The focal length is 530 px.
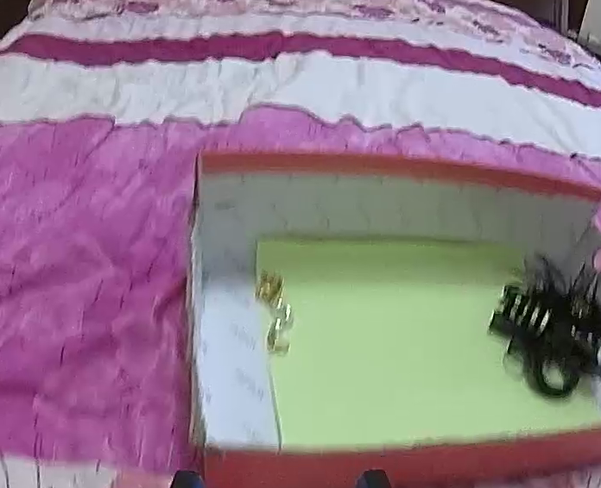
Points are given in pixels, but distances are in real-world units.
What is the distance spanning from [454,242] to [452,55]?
28.04 inches

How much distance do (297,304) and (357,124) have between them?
0.300m

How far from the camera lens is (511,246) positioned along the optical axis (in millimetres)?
355

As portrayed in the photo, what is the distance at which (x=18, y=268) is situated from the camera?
0.293 m

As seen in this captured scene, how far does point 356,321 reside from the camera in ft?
1.019

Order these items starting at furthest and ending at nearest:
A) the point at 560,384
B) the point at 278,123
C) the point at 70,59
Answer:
the point at 70,59, the point at 278,123, the point at 560,384

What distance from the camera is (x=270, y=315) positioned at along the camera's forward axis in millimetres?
307

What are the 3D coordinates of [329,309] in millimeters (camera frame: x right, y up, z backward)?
(17, -39, -316)

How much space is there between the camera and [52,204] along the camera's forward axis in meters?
0.369

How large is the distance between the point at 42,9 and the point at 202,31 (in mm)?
474

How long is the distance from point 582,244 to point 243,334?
0.825 ft

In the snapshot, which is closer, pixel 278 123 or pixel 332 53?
pixel 278 123

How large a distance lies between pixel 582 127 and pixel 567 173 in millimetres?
259

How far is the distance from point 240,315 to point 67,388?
4.24 inches

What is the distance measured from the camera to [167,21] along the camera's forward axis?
3.325 feet

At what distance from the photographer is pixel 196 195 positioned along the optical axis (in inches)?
11.67

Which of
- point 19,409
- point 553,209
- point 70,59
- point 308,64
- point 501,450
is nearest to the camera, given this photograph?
point 501,450

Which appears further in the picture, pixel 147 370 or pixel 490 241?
pixel 490 241

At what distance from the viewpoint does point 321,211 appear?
31.9 cm

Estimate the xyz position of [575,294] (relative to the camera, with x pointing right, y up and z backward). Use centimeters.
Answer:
(16.8, -2.4, -29.4)

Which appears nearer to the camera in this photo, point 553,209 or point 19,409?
point 19,409

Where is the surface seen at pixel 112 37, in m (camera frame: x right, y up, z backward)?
(-0.339, 0.403, -0.904)

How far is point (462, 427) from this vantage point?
0.835 ft
